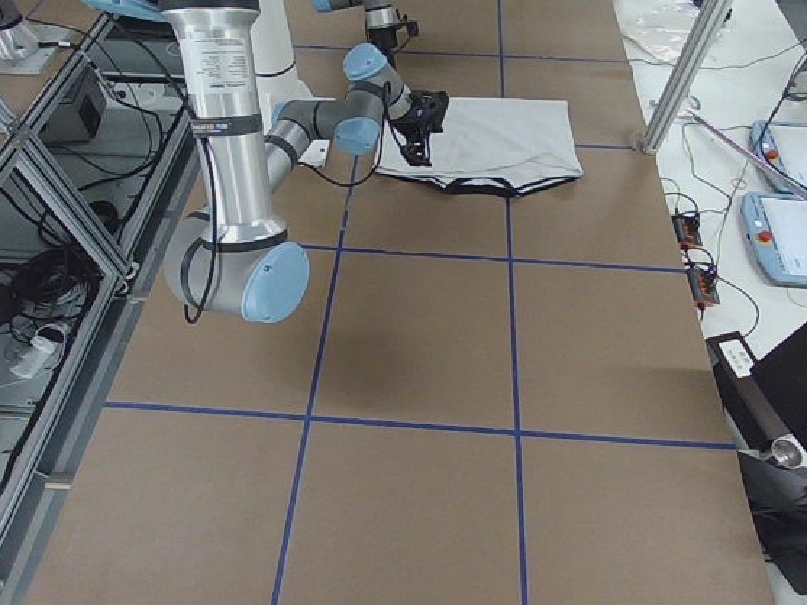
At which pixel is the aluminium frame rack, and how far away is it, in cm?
(67, 212), 179.7 cm
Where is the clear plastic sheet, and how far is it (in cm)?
(664, 25), 197.3 cm
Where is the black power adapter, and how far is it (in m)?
(0, 304), 1.981 m
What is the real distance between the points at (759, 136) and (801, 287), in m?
0.534
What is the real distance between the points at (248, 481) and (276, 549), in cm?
12.6
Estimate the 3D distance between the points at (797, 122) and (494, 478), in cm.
150.0
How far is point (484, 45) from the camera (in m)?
1.736
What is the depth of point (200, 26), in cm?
62.1
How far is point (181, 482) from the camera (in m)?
0.956
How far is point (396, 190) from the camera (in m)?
1.365
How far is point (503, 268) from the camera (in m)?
1.226
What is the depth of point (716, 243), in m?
1.389
